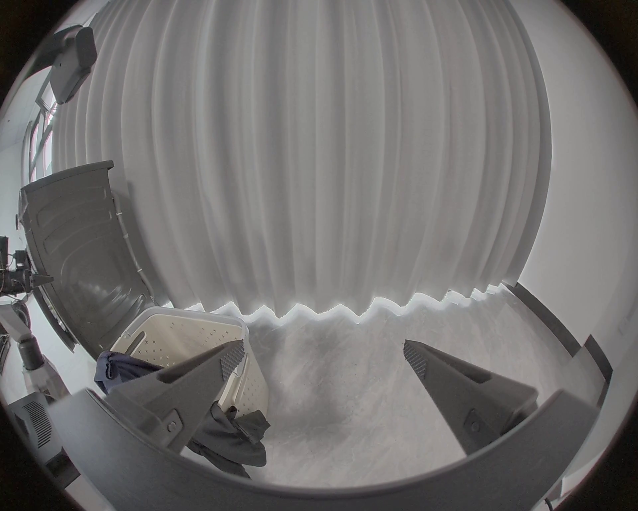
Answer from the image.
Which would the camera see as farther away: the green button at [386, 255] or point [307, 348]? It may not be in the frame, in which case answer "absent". absent
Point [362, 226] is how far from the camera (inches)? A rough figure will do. Around 25 in.
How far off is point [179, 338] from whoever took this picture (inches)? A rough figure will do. Around 17 in.
